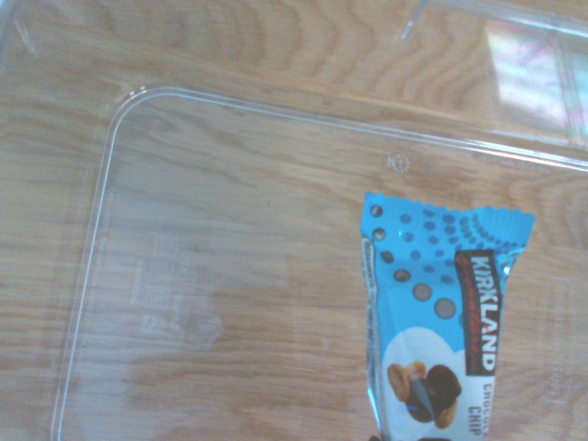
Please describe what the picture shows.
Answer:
The picture shows a blue Kirkland chocolate chip snack bar in its wrapper, lying in a clear plastic container on a wood-grain surface.
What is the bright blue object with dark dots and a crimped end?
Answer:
A wrapped Kirkland snack bar.
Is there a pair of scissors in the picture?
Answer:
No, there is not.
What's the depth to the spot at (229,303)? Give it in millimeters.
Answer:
212
